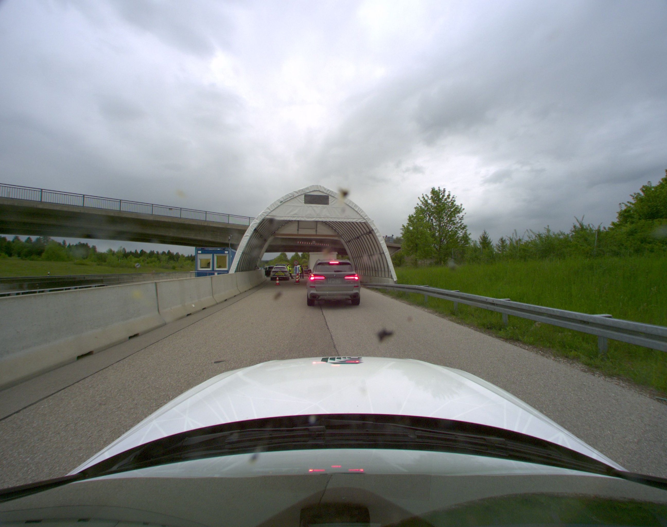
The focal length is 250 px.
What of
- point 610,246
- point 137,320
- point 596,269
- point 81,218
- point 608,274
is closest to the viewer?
point 137,320

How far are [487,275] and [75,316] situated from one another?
1201 centimetres

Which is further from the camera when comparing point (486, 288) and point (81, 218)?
point (81, 218)

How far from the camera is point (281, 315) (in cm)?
757

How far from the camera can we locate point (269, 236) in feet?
80.4

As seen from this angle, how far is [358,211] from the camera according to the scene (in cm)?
1671

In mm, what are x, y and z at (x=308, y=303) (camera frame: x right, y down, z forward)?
(-1048, 1477, 8929)

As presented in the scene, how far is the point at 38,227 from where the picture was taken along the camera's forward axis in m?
25.8

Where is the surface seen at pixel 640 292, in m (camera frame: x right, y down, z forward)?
(6.76, 0.67, 5.58)

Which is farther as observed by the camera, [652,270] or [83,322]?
[652,270]

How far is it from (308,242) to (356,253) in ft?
49.9

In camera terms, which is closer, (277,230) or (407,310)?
(407,310)

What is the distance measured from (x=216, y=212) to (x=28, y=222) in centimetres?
1531

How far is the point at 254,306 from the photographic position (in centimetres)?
920

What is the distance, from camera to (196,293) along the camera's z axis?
8764 millimetres

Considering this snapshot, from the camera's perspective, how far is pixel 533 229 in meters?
14.9

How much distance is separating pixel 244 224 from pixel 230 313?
25.5 metres

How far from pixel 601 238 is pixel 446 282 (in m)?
7.83

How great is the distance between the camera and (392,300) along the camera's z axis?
10515 millimetres

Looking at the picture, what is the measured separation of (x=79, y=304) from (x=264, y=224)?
14911 mm

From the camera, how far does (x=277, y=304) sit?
973cm

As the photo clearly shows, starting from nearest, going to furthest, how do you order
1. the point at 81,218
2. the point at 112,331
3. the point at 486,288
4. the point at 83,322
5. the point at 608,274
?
the point at 83,322, the point at 112,331, the point at 608,274, the point at 486,288, the point at 81,218

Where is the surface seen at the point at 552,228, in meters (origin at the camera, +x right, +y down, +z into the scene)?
(13.70, -2.10, 15.99)
